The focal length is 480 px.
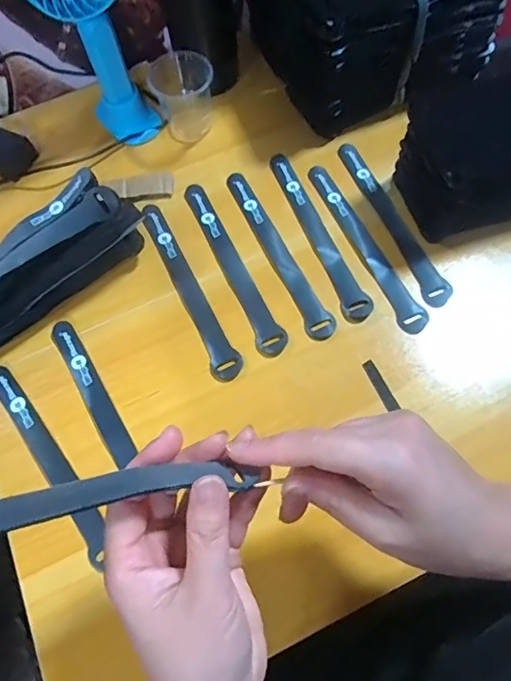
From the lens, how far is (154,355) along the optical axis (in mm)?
433

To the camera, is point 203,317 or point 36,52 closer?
point 203,317

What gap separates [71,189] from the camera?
0.425 metres

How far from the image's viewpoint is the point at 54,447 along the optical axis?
40.6 centimetres

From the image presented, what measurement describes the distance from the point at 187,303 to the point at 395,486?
0.930 ft

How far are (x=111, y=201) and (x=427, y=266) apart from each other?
0.294 meters

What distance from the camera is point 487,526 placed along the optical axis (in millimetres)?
223

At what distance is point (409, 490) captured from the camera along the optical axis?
21.7 cm

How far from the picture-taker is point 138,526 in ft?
0.760

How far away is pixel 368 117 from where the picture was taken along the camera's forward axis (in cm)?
51.4

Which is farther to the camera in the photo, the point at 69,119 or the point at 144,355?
the point at 69,119

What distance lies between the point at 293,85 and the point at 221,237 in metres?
0.209

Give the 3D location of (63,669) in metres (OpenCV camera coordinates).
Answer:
(-0.138, 0.237, 0.345)

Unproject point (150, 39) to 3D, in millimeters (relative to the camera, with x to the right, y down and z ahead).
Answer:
(-133, -383, 609)

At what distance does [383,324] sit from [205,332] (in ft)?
0.526

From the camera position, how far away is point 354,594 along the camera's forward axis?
1.132 feet

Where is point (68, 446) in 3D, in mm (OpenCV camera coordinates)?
(-157, 89, 402)

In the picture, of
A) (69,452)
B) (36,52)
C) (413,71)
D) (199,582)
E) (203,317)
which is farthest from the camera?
(36,52)

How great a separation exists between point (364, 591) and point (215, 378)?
19.9 centimetres

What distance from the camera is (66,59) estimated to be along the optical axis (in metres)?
0.592

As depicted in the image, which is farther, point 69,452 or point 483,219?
point 483,219

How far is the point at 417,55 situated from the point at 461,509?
466 mm

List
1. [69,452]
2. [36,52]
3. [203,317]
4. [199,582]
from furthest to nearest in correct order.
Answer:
1. [36,52]
2. [203,317]
3. [69,452]
4. [199,582]
